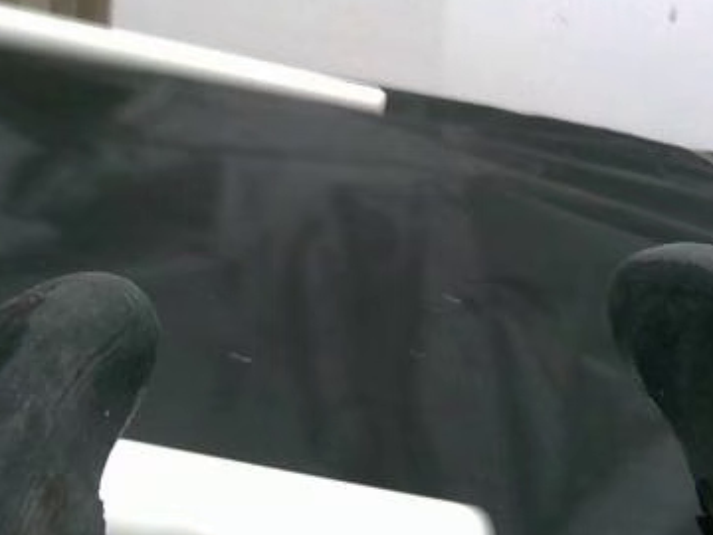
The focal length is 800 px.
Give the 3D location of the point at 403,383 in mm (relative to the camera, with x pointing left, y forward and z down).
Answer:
(-16, 285, 40)

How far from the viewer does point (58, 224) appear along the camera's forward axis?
13.26 inches

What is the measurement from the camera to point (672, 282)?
9.3cm

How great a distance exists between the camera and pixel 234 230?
36.7cm

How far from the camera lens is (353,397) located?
10.61 inches

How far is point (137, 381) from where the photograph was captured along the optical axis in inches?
3.48

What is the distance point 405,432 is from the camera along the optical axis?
0.842ft

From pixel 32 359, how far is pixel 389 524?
0.134 m

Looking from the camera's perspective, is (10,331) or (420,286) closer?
(10,331)

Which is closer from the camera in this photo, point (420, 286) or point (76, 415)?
point (76, 415)

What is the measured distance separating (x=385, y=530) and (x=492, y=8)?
63.9 cm

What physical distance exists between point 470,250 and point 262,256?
110 millimetres

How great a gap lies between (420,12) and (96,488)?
713 mm

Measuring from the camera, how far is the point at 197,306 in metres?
0.302

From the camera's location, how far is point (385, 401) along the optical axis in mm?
271

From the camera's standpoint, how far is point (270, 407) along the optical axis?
0.827 ft

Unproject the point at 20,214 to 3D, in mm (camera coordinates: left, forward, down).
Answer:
(145, 338, -23)

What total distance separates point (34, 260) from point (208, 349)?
0.085 m

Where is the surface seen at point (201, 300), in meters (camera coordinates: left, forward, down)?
(0.060, 0.306, 0.012)
